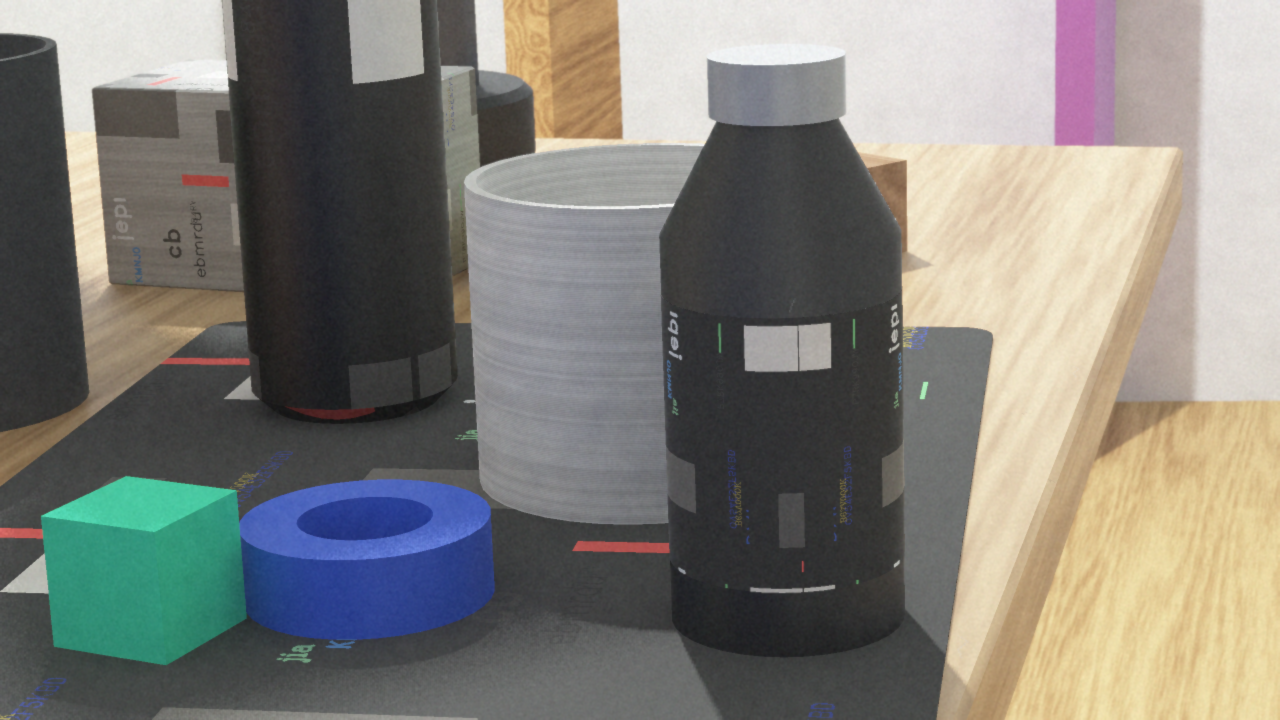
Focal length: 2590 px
Prompt: From the viewpoint of this shot, is the block located at (144,569) under 20 cm away? Write 1 for yes and 0 for no.
Response: 0

Prompt: From the viewpoint of this shot, is the surface at (774,260) under 100 cm away? Write 1 for yes and 0 for no.
Response: 1

Prompt: From the viewpoint of this shot, is the surface at (130,474) under 100 cm away? Write 1 for yes and 0 for no.
Response: 1

Prompt: From the viewpoint of this shot, is the surface at (468,547) under 120 cm away? Write 1 for yes and 0 for no.
Response: 1

Prompt: From the viewpoint of this shot, is the bottle located at (783,370) under 24 cm away? Write 1 for yes and 0 for no.
Response: 0

Prompt: From the viewpoint of this shot, is the surface at (488,442) under 100 cm away? Write 1 for yes and 0 for no.
Response: 1

Prompt: i need the depth for the surface at (744,503)
Give it in centimetres.
Response: 56 cm.

Prompt: What's the camera depth reading for the surface at (581,617)? Give it in centimetres.
Response: Its depth is about 59 cm.

